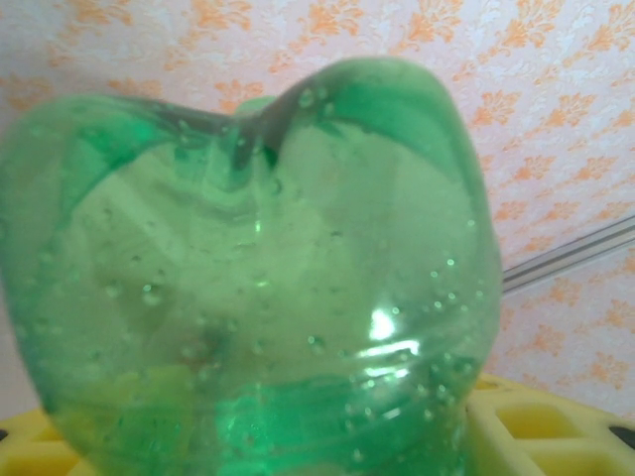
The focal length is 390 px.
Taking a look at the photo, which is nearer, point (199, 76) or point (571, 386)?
point (199, 76)

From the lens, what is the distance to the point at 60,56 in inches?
12.91

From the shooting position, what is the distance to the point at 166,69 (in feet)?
1.152

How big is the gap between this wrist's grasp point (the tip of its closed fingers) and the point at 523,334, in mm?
766

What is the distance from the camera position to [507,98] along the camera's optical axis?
0.427 metres

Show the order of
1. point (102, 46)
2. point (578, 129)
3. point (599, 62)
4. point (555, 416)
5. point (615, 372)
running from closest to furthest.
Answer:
point (555, 416) < point (102, 46) < point (599, 62) < point (578, 129) < point (615, 372)

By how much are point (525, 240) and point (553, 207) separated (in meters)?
0.090

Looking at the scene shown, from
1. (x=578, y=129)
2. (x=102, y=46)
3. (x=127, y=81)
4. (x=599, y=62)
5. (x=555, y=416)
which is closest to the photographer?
(x=555, y=416)

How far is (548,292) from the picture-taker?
2.385 feet

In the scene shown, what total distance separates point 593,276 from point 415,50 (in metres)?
0.569

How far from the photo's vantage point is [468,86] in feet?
1.335

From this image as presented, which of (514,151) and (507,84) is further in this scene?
(514,151)

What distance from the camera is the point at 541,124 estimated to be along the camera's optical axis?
1.520 feet

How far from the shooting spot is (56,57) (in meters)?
0.328

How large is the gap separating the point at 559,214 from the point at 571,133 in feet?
0.612

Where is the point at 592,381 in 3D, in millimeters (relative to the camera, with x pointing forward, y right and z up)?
(638, 463, -235)

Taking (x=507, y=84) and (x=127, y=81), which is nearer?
(x=127, y=81)

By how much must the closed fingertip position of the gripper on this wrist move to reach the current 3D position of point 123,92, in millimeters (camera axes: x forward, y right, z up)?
(269, -178, 172)

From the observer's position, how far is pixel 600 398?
62.4 centimetres

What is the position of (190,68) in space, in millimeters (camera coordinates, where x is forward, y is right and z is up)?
(353, -112, 155)

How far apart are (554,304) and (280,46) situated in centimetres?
66.8

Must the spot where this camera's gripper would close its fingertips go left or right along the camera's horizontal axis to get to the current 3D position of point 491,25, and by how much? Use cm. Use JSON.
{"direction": "right", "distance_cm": 16.3}

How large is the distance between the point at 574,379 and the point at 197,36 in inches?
29.67

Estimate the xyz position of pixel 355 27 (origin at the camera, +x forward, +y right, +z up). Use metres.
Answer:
(0.342, 0.038, 0.187)

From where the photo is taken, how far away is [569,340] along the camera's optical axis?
2.230 ft

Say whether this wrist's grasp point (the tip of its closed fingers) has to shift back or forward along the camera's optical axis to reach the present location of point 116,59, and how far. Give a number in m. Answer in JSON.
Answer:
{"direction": "forward", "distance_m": 0.244}

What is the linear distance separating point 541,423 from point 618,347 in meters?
0.738
